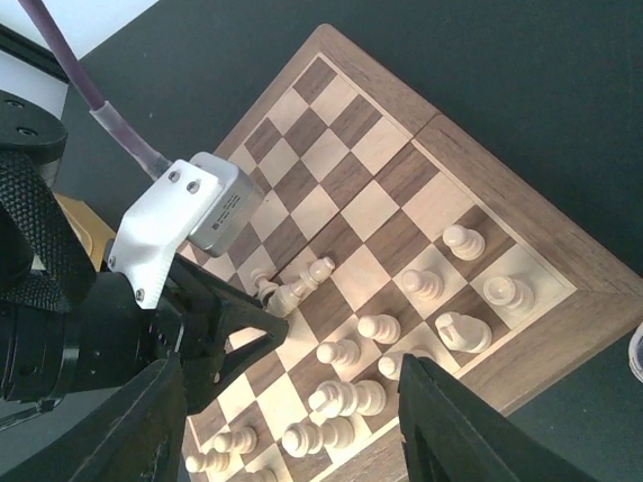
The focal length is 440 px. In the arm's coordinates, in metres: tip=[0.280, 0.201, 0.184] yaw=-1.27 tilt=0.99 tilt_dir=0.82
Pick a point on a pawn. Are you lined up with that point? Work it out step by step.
Pawn: pixel (467, 244)
Going straight down, the gripper lands at: (485, 389)
Error right in the picture ≈ 0.006 m (as if seen from straight overhead; perspective puts the point's pixel left of the landing spot)
Error up in the picture ≈ 0.067 m
Picture right, in the arm's axes = (cos(yaw), sin(yaw)) = (cos(-1.27), sin(-1.27)) = (0.296, -0.955)
Picture up, in the arm's axes = (-sin(yaw), cos(yaw)) = (0.955, 0.296)
Move = error right × picture right + error up × picture up = 0.006 × (0.296, -0.955) + 0.067 × (0.955, 0.296) = (0.066, 0.014) m
Target = tip + move = (0.280, 0.201) + (0.066, 0.014) = (0.346, 0.215) m
Length of the move = √(0.066² + 0.014²) = 0.067 m
Lined up (within 0.02 m)? 0.067 ≥ 0.02, so no
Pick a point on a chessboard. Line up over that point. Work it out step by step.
Chessboard: pixel (364, 172)
Going straight down, the gripper lands at: (485, 389)
Error right in the picture ≈ -0.052 m
Error up in the picture ≈ 0.131 m
Picture right, in the arm's axes = (cos(yaw), sin(yaw)) = (cos(-1.27), sin(-1.27)) = (0.296, -0.955)
Picture up, in the arm's axes = (-sin(yaw), cos(yaw)) = (0.955, 0.296)
Move = error right × picture right + error up × picture up = -0.052 × (0.296, -0.955) + 0.131 × (0.955, 0.296) = (0.110, 0.088) m
Target = tip + move = (0.280, 0.201) + (0.110, 0.088) = (0.390, 0.289) m
Length of the move = √(0.110² + 0.088²) = 0.141 m
Lined up before the move (within 0.02 m)? 0.141 ≥ 0.02, so no
